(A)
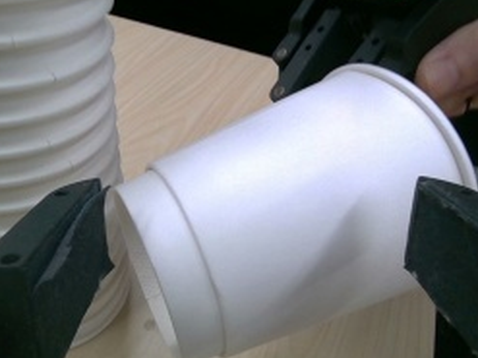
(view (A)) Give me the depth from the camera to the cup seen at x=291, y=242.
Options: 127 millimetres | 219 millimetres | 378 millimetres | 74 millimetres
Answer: 127 millimetres
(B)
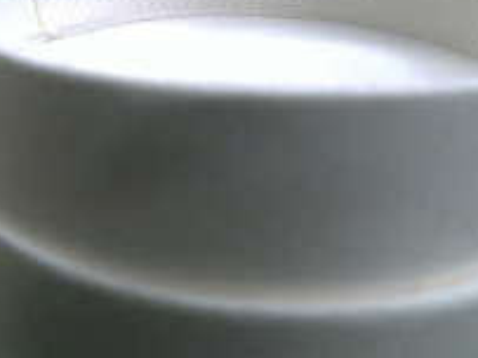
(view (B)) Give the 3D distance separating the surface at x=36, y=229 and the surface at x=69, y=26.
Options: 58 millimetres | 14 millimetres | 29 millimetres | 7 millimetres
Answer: 58 millimetres
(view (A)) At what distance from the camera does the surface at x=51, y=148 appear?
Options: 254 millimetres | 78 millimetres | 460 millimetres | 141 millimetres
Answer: 141 millimetres
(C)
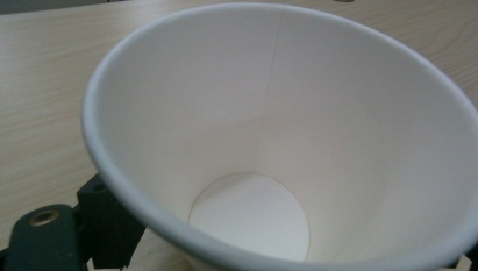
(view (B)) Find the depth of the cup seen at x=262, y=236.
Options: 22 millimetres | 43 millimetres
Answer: 43 millimetres
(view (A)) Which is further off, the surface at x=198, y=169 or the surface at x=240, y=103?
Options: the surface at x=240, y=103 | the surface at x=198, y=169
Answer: the surface at x=240, y=103
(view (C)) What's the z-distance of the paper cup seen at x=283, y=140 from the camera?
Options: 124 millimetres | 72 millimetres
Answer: 124 millimetres
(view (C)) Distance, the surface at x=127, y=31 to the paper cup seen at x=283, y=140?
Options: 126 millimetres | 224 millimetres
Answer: 224 millimetres
